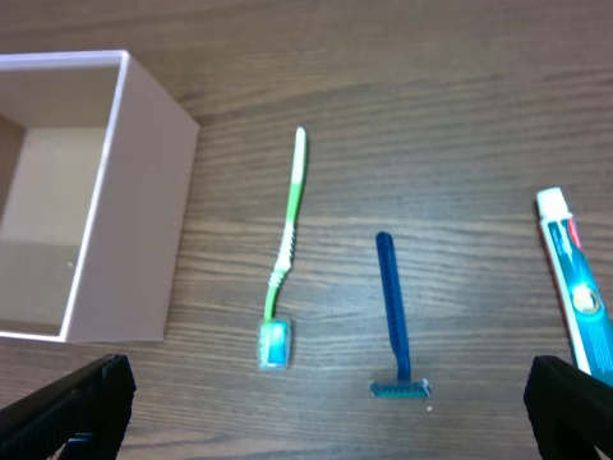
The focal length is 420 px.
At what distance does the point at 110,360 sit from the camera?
90mm

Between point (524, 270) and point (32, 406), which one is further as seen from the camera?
point (524, 270)

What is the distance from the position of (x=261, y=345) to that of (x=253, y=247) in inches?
3.05

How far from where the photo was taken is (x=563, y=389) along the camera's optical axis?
0.078 metres

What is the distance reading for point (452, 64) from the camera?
1.098ft

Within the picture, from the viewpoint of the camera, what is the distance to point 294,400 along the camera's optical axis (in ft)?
0.972

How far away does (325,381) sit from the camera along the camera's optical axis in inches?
11.61

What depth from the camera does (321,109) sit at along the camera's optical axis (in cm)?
35.1

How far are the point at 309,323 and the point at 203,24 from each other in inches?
11.82

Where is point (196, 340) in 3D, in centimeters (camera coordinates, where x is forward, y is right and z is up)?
(32.3, -8.5, -8.5)

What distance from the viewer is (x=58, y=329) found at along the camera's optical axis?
1.147ft

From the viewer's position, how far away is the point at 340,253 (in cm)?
31.6

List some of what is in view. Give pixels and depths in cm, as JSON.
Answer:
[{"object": "toothbrush", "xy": [286, 249], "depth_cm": 31.6}, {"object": "toothpaste tube", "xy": [584, 300], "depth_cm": 25.5}, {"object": "blue razor", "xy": [393, 318], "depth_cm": 29.1}]

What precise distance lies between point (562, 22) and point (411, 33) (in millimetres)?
120

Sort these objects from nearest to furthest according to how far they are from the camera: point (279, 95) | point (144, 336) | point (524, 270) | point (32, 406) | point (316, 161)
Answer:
point (32, 406), point (524, 270), point (144, 336), point (316, 161), point (279, 95)

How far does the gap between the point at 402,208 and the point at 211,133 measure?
0.179 meters

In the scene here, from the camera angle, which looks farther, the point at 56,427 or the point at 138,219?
the point at 138,219

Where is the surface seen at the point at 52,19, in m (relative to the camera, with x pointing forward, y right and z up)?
(0.446, -0.269, 0.223)
